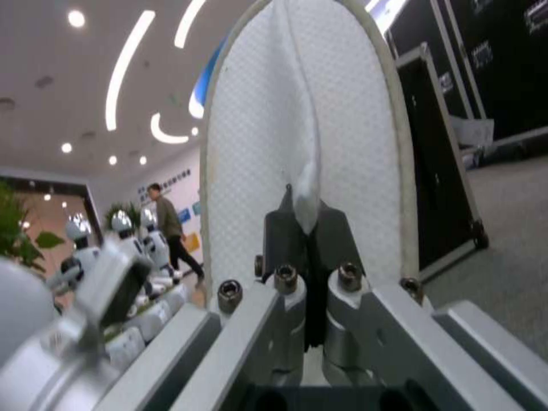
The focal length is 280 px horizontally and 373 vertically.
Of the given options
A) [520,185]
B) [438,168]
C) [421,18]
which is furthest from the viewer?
[421,18]

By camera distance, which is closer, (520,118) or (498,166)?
(520,118)

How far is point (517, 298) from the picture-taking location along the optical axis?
0.824m

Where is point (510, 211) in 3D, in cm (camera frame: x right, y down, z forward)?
(117.4, 2.5, 132.7)

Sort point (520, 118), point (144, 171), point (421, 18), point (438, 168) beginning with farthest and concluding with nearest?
point (144, 171), point (421, 18), point (520, 118), point (438, 168)

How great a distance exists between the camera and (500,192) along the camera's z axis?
5.215 ft

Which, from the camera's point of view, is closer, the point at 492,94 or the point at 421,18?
the point at 492,94

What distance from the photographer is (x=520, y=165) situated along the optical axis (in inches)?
71.85

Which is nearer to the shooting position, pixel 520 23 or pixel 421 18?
pixel 520 23

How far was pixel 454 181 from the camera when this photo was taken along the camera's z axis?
1156 mm

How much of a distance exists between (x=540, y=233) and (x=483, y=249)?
18.5 cm

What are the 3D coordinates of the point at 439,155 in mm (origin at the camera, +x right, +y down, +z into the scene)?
(705, -155, 1145)

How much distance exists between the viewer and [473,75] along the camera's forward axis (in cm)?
202.2

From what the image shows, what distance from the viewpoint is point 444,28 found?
2.158 m

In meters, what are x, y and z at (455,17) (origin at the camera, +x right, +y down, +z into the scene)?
(1.397, -1.059, 2.052)

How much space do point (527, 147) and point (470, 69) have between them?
56.4 cm

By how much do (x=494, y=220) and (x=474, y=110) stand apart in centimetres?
103.3

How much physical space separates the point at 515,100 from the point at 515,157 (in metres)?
0.344

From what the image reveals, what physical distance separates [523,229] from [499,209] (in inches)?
11.66

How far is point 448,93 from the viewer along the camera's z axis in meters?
2.233

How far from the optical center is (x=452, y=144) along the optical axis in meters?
1.140

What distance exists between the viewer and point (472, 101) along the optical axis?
2059mm

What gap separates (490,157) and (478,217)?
128.7 centimetres
